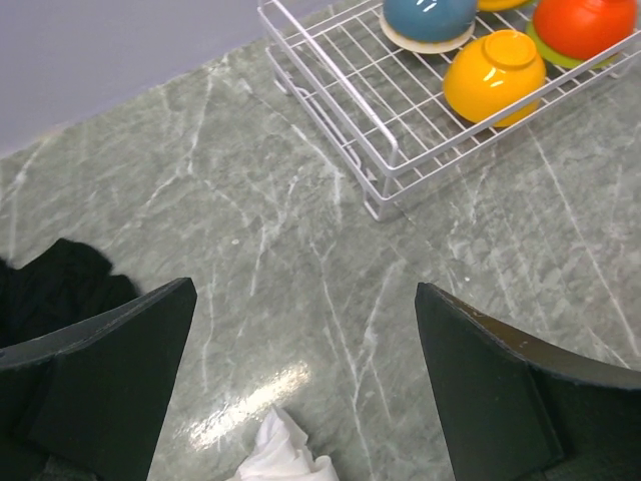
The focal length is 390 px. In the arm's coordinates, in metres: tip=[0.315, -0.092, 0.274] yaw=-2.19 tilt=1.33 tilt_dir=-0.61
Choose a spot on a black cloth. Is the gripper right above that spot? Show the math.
Black cloth: pixel (65, 286)
Going straight down, the gripper lands at: (328, 375)
Gap right in the picture ≈ -0.269 m
Gap up in the picture ≈ 0.080 m
Picture right, in the arm's axes = (cos(yaw), sin(yaw)) = (cos(-2.19), sin(-2.19)) = (-0.580, -0.814)
Picture up, in the arm's axes = (-sin(yaw), cos(yaw)) = (0.814, -0.580)
Move = gap right × picture right + gap up × picture up = -0.269 × (-0.580, -0.814) + 0.080 × (0.814, -0.580) = (0.221, 0.173) m
New position = tip + move = (0.315, -0.092) + (0.221, 0.173) = (0.536, 0.081) m
Distance to move = √(0.221² + 0.173²) = 0.281 m
Lined up (within 0.02 m)? 0.281 ≥ 0.02, so no
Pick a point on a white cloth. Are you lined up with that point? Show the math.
White cloth: pixel (281, 456)
Going straight down, the gripper lands at: (328, 375)
Gap right in the picture ≈ -0.035 m
Gap up in the picture ≈ -0.069 m
Picture right, in the arm's axes = (cos(yaw), sin(yaw)) = (cos(-2.19), sin(-2.19)) = (-0.580, -0.814)
Picture up, in the arm's axes = (-sin(yaw), cos(yaw)) = (0.814, -0.580)
Move = gap right × picture right + gap up × picture up = -0.035 × (-0.580, -0.814) + (-0.069) × (0.814, -0.580) = (-0.036, 0.069) m
New position = tip + move = (0.315, -0.092) + (-0.036, 0.069) = (0.279, -0.023) m
Distance to move = √((-0.036)² + 0.069²) = 0.078 m
Lined up (within 0.02 m)? 0.078 ≥ 0.02, so no
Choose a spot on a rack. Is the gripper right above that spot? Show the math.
Rack: pixel (373, 94)
Going straight down, the gripper lands at: (328, 375)
Gap right in the picture ≈ 0.059 m
Gap up in the picture ≈ 0.355 m
Picture right, in the arm's axes = (cos(yaw), sin(yaw)) = (cos(-2.19), sin(-2.19)) = (-0.580, -0.814)
Picture up, in the arm's axes = (-sin(yaw), cos(yaw)) = (0.814, -0.580)
Move = gap right × picture right + gap up × picture up = 0.059 × (-0.580, -0.814) + 0.355 × (0.814, -0.580) = (0.255, -0.254) m
New position = tip + move = (0.315, -0.092) + (0.255, -0.254) = (0.570, -0.346) m
Distance to move = √(0.255² + (-0.254)²) = 0.360 m
Lined up (within 0.02 m)? 0.360 ≥ 0.02, so no
